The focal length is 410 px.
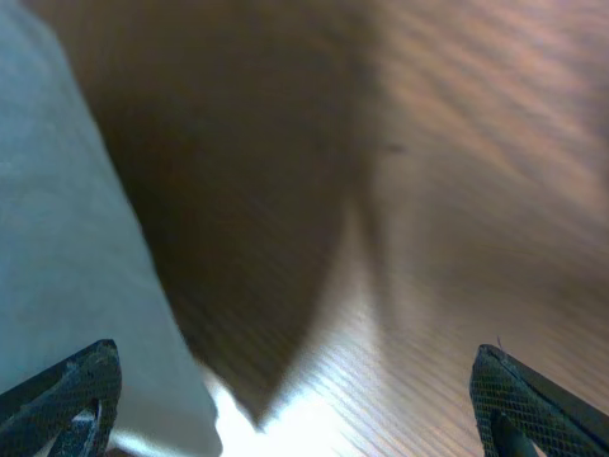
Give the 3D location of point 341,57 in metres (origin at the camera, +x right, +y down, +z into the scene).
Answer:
(0.020, -0.089, 0.214)

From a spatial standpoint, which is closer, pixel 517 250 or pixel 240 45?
pixel 517 250

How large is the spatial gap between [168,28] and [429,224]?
0.19m

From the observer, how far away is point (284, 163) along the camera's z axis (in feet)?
0.69

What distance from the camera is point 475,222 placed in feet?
0.61

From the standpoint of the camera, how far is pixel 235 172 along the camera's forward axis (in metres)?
0.21

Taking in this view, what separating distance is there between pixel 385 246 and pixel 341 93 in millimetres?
82

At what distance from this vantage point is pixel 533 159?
186mm

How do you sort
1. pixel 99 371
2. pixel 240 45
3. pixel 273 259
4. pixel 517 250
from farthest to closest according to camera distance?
pixel 240 45
pixel 273 259
pixel 517 250
pixel 99 371

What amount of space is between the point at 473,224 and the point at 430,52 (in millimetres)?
88

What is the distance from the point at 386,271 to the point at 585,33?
0.14 metres

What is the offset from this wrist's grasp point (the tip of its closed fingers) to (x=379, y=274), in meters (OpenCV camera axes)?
(0.037, -0.013, 0.096)

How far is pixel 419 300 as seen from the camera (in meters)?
0.19

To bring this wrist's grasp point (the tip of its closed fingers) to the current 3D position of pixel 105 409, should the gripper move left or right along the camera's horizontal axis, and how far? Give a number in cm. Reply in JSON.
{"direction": "left", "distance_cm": 4.1}

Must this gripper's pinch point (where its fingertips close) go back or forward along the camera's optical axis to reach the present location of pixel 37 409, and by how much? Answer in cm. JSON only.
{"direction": "back", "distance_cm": 3.0}

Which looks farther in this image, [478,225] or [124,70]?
[124,70]

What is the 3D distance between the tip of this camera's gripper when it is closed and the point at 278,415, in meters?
0.11

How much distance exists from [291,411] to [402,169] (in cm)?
12.4

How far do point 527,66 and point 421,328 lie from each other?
132 mm

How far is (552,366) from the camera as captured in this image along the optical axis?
171 millimetres

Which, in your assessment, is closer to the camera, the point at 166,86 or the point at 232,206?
the point at 232,206

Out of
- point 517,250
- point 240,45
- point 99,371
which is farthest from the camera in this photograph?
point 240,45

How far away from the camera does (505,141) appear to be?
0.19 metres

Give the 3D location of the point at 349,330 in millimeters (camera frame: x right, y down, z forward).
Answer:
(21, 47, 190)

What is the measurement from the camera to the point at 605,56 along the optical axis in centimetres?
18.7

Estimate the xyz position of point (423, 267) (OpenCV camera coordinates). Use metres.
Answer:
(0.054, 0.018, 0.188)

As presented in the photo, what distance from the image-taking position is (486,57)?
19.8cm
